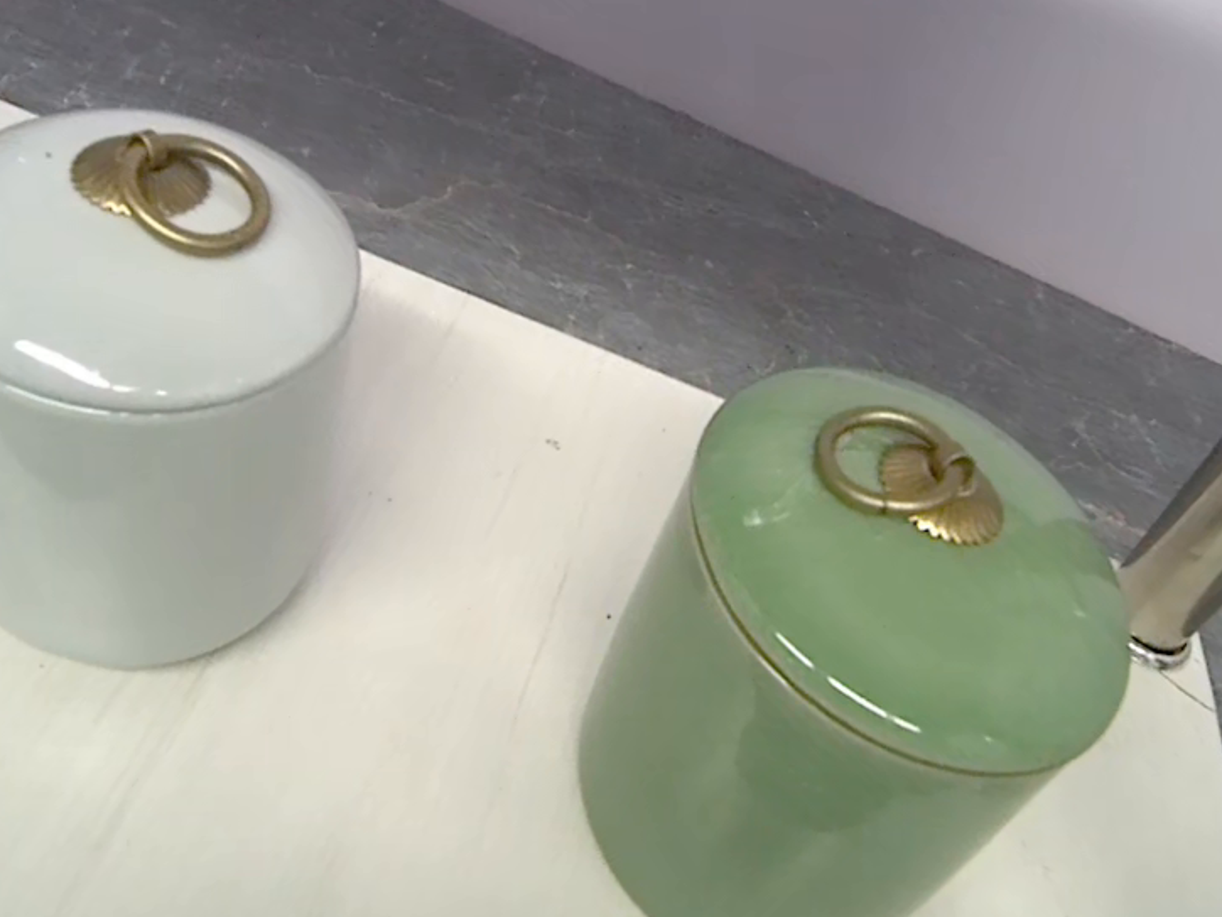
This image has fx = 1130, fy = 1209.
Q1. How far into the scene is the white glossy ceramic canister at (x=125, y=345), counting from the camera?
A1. 0.181 m

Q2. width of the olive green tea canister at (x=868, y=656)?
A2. 0.072 m

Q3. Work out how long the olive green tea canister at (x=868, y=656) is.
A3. 0.109 m

